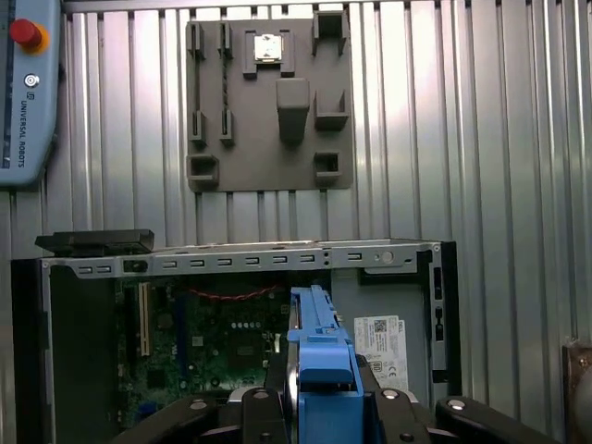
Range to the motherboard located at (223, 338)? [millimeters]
Depth: 444 mm.
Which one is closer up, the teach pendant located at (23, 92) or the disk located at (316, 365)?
The disk, I think.
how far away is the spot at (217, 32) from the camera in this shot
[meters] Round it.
About 0.45 m.
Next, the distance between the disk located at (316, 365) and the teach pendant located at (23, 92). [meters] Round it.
Best guess: 0.50 m.
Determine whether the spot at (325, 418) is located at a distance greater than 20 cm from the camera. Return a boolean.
false
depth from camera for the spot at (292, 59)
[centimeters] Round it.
Roughly 45 cm.
